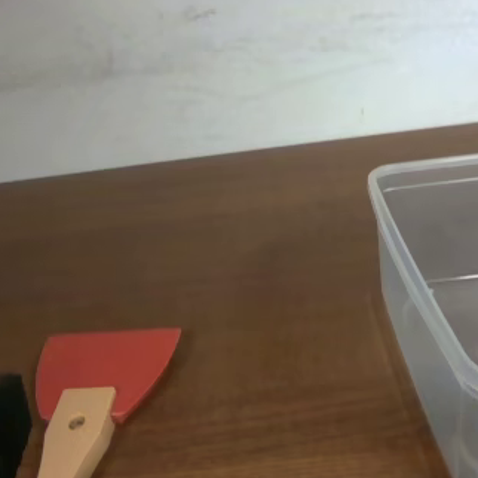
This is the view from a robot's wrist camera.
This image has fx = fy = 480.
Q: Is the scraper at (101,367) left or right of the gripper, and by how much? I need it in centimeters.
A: The arm's lateral step to align the jaws with the scraper at (101,367) is 10.3 centimeters to the left.
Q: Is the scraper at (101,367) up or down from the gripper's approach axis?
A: For pointing at the scraper at (101,367), the required vertical shift in the tool frame is down.
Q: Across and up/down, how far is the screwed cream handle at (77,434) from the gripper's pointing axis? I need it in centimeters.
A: The alignment correction needed for the screwed cream handle at (77,434) in gripper coordinates is 10.2 centimeters to the left and 15.1 centimeters down.
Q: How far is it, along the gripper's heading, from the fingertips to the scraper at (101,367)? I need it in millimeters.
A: Along the gripper's pointing direction, the scraper at (101,367) lies ahead of the fingertips by 169 millimeters.
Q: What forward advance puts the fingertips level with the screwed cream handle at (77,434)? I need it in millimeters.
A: Projected onto the approach axis, the distance from the fingertips to the screwed cream handle at (77,434) comes to 119 millimeters.
